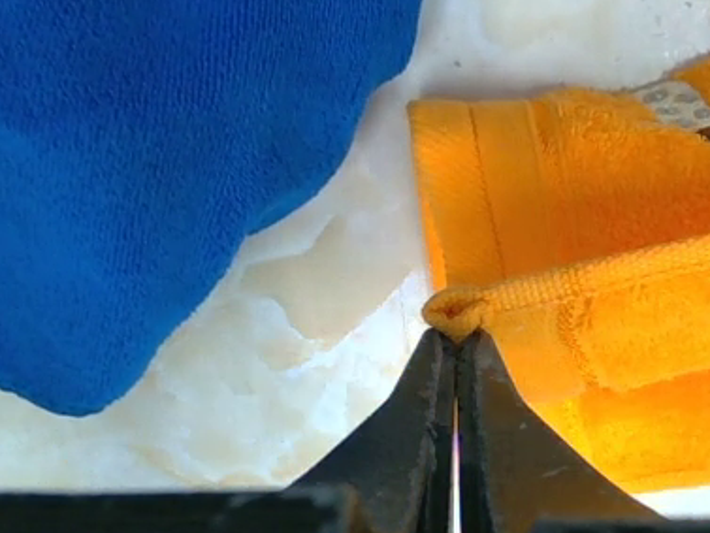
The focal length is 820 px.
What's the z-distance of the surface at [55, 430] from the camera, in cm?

Roughly 22.7 centimeters.

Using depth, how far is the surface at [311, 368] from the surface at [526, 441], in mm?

About 131 millimeters, straight-line.

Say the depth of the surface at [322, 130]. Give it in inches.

Roughly 6.8 inches from the viewpoint.

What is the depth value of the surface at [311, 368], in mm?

Approximately 220 millimeters.

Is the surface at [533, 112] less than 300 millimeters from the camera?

yep

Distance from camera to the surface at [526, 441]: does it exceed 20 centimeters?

nope

